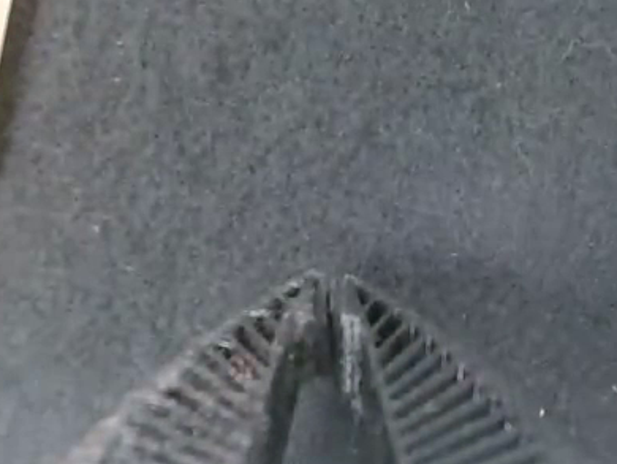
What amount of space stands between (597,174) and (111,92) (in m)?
0.096

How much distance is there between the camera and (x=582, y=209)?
14.0cm

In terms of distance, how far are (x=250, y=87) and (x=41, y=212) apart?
4.5cm

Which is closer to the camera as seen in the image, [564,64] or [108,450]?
[108,450]

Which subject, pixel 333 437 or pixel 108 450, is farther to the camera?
pixel 333 437

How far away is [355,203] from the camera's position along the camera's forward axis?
0.139 metres

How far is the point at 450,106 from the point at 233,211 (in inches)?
1.86

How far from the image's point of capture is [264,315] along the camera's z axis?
0.373ft

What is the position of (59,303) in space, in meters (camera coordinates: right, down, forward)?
(-0.046, 0.013, 0.139)

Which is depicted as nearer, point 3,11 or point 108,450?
point 108,450

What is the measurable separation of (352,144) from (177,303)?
0.045 m

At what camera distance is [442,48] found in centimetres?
14.0

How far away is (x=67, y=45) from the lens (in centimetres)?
13.9

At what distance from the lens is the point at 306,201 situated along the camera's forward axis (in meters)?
0.139

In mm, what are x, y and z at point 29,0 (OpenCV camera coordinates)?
(-52, -44, 139)

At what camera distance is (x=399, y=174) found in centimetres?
13.9

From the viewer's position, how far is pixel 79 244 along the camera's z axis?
0.455ft

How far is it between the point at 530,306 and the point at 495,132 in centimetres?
3.5

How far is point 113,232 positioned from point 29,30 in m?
0.041

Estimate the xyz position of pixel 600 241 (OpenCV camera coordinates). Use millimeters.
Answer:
(58, 2, 140)

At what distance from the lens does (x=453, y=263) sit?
13.9cm
